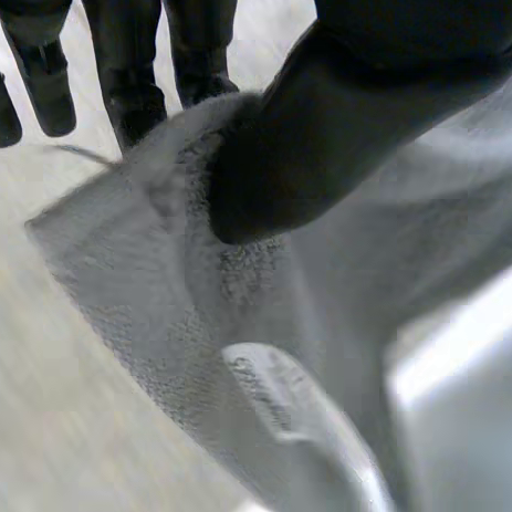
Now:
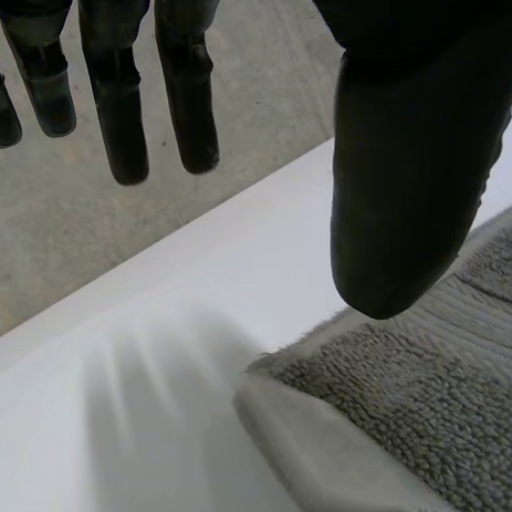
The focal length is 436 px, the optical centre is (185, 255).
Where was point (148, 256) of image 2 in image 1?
out of view
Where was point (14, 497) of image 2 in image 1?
out of view
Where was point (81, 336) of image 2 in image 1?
out of view
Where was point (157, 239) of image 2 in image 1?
out of view
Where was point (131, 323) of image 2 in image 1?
out of view
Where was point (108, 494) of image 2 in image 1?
out of view
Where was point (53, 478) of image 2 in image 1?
out of view
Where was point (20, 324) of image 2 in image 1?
out of view
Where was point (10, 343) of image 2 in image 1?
out of view
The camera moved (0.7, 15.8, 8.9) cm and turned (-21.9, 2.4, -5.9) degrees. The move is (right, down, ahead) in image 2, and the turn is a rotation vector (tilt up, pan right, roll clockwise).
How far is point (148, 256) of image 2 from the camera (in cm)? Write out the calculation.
In image 1: out of view, so can't triangulate
Depth ≈ 49.7 cm
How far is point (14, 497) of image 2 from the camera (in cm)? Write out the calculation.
In image 1: out of view, so can't triangulate
Depth ≈ 21.5 cm
